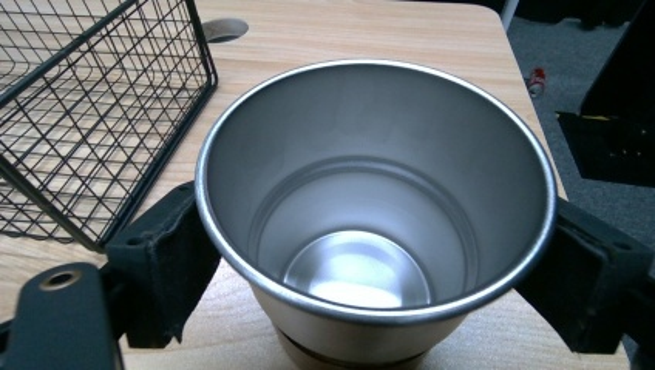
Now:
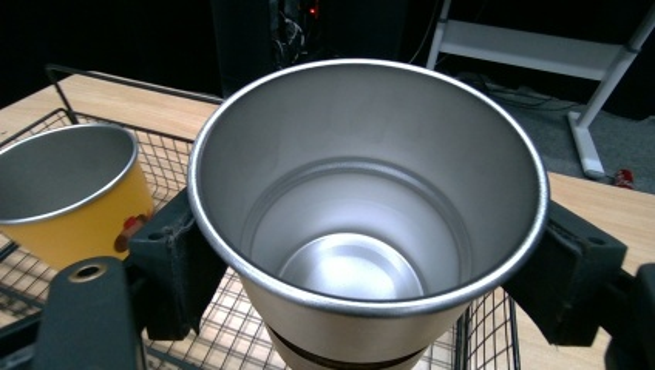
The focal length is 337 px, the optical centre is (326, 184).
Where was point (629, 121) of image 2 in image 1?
[546, 25]
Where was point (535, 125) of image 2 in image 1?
hidden
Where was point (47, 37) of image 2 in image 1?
out of view
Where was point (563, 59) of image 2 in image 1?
out of view
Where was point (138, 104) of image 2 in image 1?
out of view
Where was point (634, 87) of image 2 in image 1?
out of view
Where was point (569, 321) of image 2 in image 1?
on the gripper
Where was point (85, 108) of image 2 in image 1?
out of view
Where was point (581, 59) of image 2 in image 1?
out of view
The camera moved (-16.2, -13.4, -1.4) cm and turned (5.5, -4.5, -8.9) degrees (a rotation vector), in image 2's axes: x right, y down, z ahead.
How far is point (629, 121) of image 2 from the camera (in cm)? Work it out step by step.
Match in image 1: (546, 25)
Lens distortion: small
Corrected for the turn = (546, 25) rotated by (-5.5, 4.5, 8.9) degrees = (597, 93)
Parallax in x = 597 − 629 = -32 px
Pixels from centre = 597 − 326 = 271 px
Depth = (focal length × move right − pixels from centre × move ahead) ÷ parallax = (337 × (-16.2) − 271 × (-1.4)) ÷ (-32) = (-5459.4 − (-379.4)) ÷ (-32) = -5080 ÷ (-32) = 158.8 cm
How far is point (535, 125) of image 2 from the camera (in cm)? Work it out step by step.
Match in image 1: hidden, so can't triangulate
Estimated depth ≈ 156.8 cm
